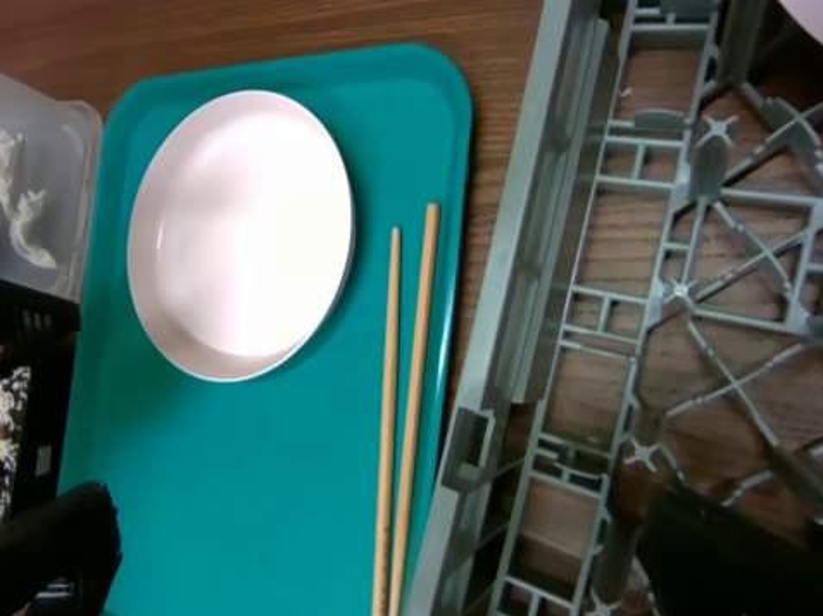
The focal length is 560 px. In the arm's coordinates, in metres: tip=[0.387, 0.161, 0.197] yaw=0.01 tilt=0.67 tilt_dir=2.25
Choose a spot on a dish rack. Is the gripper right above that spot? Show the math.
Dish rack: at (784, 285)
Where the gripper would land: (563, 408)
Offset right in the image ≈ 0.090 m
Offset up in the image ≈ 0.054 m
Image right, in the arm's axes = (cos(yaw), sin(yaw)) = (cos(0.01), sin(0.01)) = (1.000, 0.010)
Image up, in the arm's axes = (-sin(yaw), cos(yaw)) = (-0.010, 1.000)
Move = offset right * image right + offset up * image up = 0.090 * (1.000, 0.010) + 0.054 * (-0.010, 1.000) = (0.089, 0.055) m
New position = tip + move = (0.387, 0.161) + (0.089, 0.055) = (0.476, 0.216) m
Length of the move = sqrt(0.089^2 + 0.055^2) = 0.105 m
Lined up (within 0.02 m)? 0.105 >= 0.02, so no
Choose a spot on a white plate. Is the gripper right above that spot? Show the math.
White plate: at (242, 207)
Where the gripper would land: (563, 408)
Offset right in the image ≈ -0.201 m
Offset up in the image ≈ 0.121 m
Image right, in the arm's axes = (cos(yaw), sin(yaw)) = (cos(0.01), sin(0.01)) = (1.000, 0.010)
Image up, in the arm's axes = (-sin(yaw), cos(yaw)) = (-0.010, 1.000)
Move = offset right * image right + offset up * image up = -0.201 * (1.000, 0.010) + 0.121 * (-0.010, 1.000) = (-0.202, 0.119) m
New position = tip + move = (0.387, 0.161) + (-0.202, 0.119) = (0.185, 0.280) m
Length of the move = sqrt((-0.202)^2 + 0.119^2) = 0.234 m
Lined up (within 0.02 m)? 0.234 >= 0.02, so no
